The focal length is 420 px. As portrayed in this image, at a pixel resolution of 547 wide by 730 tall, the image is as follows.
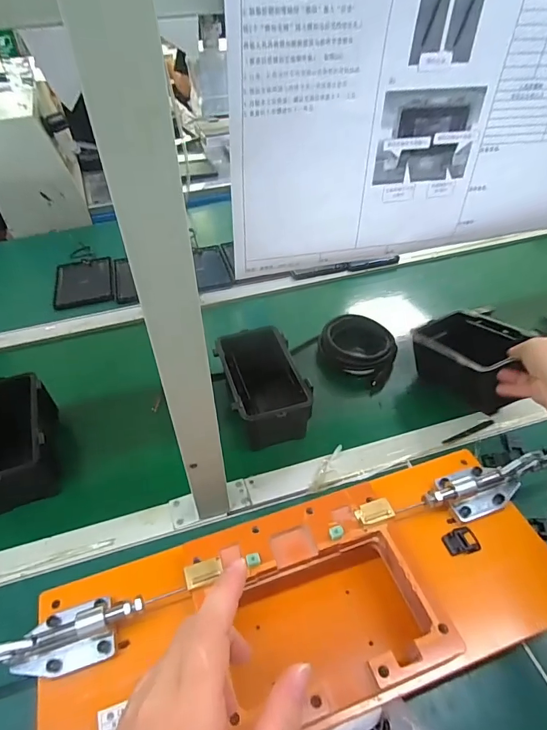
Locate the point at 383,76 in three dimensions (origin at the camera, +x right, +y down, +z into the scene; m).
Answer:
(0.068, -0.178, 0.278)

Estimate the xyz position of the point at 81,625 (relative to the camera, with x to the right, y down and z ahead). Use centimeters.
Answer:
(-15.5, 21.1, 31.6)

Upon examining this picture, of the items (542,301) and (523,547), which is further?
(542,301)

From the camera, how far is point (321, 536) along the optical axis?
14.91 inches

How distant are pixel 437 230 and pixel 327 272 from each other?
1.741ft

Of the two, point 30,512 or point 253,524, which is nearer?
point 253,524

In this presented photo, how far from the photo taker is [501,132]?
31.6 centimetres

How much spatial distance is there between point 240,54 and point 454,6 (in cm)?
13.2

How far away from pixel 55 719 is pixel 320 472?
1.185 ft

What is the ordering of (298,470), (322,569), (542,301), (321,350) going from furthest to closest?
(542,301), (321,350), (298,470), (322,569)

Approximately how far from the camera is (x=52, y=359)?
924mm

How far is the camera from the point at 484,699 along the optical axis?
0.375 metres

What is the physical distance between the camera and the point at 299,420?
56.2 centimetres

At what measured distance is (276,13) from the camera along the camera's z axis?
0.239 m

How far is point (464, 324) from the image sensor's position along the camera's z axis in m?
0.646

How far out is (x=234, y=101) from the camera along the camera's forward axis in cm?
25.8

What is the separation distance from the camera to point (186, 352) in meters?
0.317

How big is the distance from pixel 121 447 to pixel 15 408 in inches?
8.68

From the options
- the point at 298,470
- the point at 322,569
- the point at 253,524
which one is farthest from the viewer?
the point at 298,470

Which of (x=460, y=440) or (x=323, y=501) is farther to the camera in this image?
(x=460, y=440)

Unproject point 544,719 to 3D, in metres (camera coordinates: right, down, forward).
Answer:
(0.249, 0.327, 0.363)

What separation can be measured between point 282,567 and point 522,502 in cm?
34.8

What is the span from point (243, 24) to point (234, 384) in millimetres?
393
